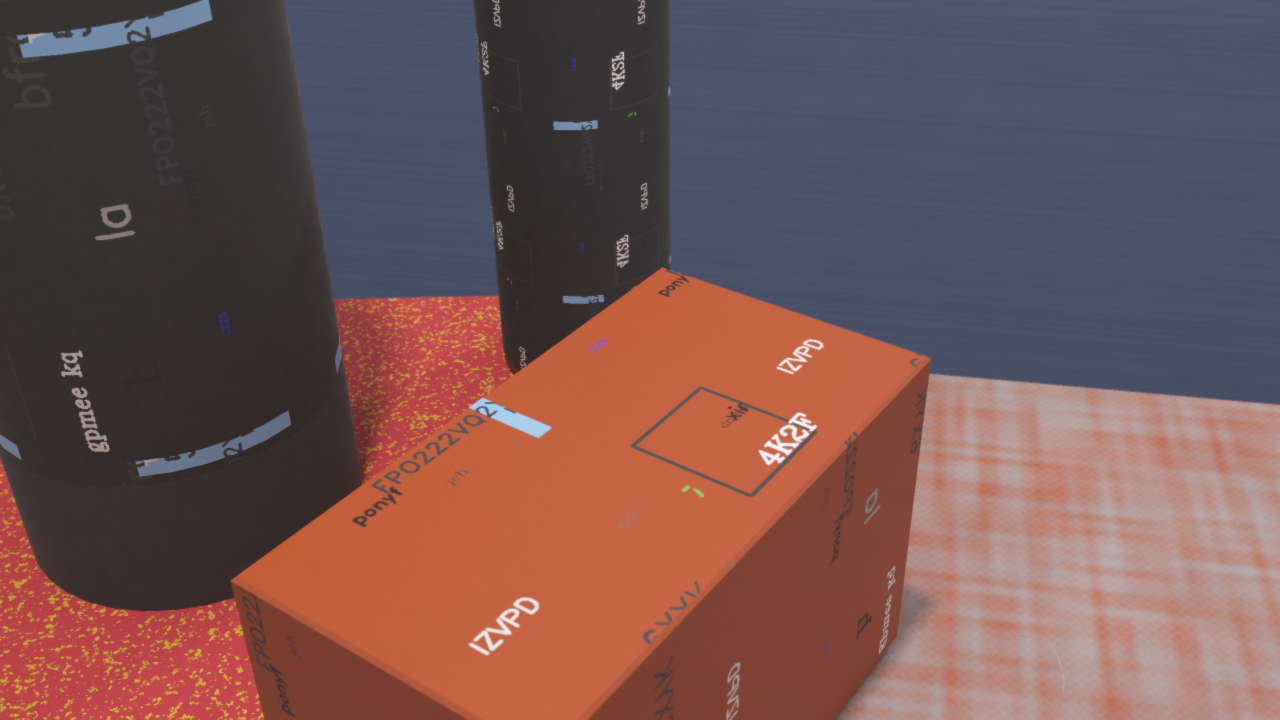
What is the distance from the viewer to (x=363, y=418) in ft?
1.333

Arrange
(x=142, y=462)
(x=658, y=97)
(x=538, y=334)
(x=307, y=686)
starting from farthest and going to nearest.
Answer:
(x=538, y=334), (x=658, y=97), (x=142, y=462), (x=307, y=686)

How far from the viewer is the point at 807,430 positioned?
262mm

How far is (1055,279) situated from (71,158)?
1.997 feet

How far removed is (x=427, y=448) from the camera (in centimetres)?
25.9

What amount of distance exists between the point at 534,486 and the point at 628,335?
0.053 meters

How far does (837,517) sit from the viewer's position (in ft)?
0.874

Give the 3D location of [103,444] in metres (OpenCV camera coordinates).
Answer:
(-0.122, 0.019, 0.311)

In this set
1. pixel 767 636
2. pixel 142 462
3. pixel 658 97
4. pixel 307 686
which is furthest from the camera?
pixel 658 97

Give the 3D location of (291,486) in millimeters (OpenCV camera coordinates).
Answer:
(-87, 31, 340)

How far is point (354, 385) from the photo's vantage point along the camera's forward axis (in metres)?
0.421

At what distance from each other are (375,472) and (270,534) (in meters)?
0.049

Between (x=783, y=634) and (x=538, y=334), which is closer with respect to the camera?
(x=783, y=634)

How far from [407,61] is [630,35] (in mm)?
445

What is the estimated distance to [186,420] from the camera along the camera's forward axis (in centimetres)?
31.2

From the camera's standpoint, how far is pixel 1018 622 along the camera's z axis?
1.094ft

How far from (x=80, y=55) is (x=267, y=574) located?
0.110m

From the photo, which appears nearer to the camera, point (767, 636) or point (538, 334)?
point (767, 636)

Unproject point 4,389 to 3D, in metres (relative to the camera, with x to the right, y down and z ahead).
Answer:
(-0.144, 0.007, 0.309)

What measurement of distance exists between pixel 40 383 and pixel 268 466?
55 millimetres

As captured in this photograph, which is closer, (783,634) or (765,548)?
(765,548)

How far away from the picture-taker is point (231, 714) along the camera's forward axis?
31.1 cm

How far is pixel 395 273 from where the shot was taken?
85.3 centimetres
